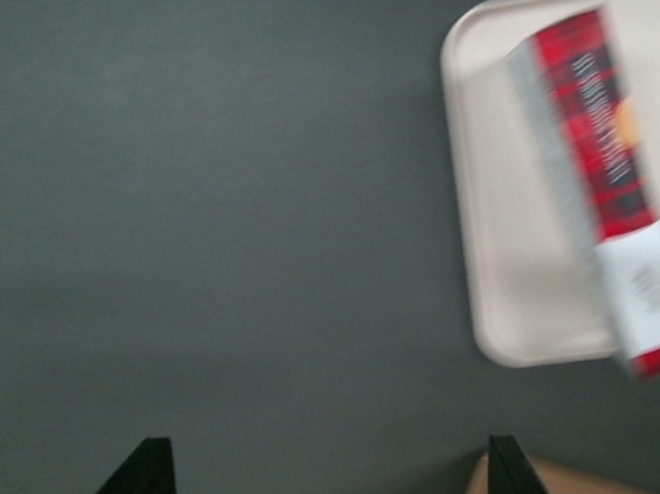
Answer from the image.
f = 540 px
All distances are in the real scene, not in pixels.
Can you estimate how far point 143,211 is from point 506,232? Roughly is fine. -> Best guess: 29 cm.
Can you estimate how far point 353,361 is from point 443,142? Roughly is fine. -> Best guess: 19 cm.
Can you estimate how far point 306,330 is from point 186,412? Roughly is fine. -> Best guess: 13 cm.
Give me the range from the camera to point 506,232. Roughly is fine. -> It's 40 cm away.
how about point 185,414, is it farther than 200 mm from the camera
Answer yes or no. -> Yes
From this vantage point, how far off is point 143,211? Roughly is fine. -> Somewhere near 44 cm.
